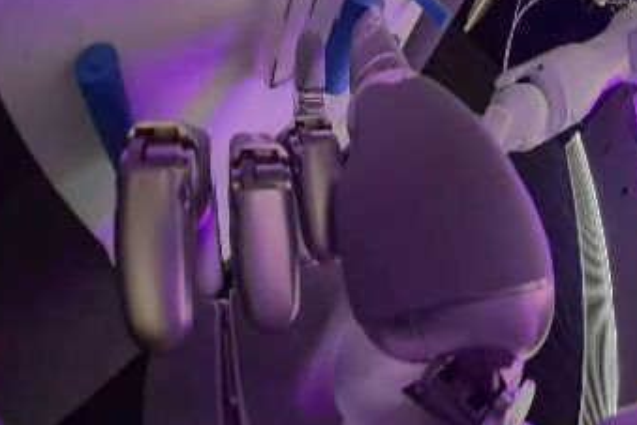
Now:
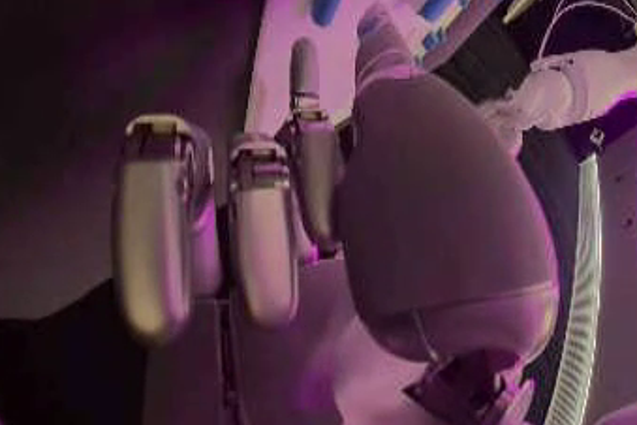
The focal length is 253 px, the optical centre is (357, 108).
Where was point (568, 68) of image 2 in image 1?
[538, 76]
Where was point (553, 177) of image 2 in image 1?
[540, 169]
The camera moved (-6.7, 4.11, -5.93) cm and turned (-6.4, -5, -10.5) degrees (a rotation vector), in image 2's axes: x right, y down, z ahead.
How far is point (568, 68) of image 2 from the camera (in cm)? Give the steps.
Match in image 1: (538, 76)
Lens distortion: too large to triangulate
Depth ≈ 36.6 cm
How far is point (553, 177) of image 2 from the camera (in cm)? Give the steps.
Match in image 1: (540, 169)
Lens distortion: too large to triangulate
Depth ≈ 210.1 cm
